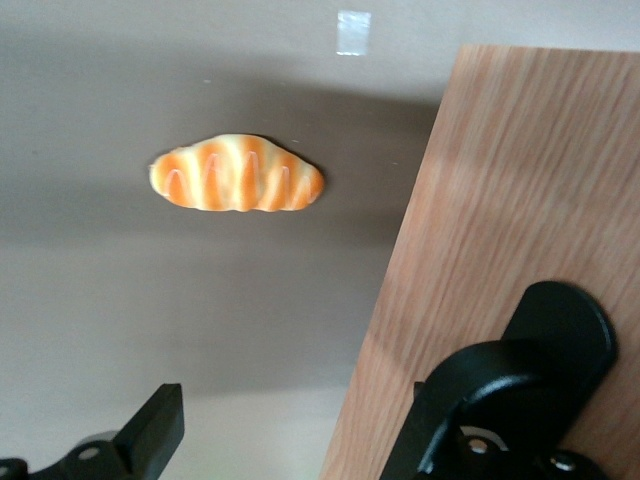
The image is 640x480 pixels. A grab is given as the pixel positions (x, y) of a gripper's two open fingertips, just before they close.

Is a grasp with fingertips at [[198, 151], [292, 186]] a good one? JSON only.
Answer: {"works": false, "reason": "too_narrow"}

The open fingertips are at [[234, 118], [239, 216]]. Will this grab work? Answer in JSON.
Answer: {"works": true}

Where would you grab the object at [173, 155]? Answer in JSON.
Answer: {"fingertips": [[239, 214], [244, 119]]}

